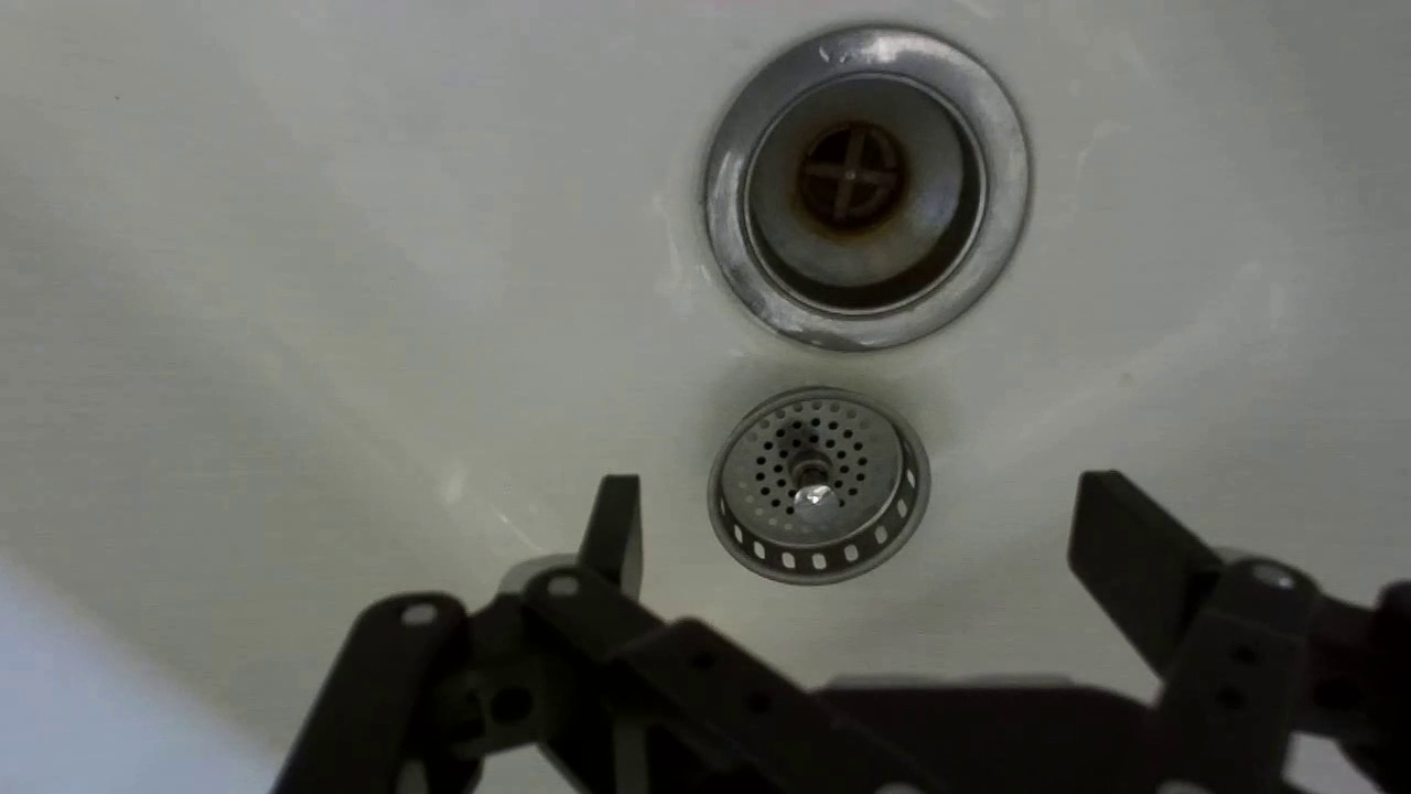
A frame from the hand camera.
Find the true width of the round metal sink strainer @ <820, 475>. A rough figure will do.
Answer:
80 mm
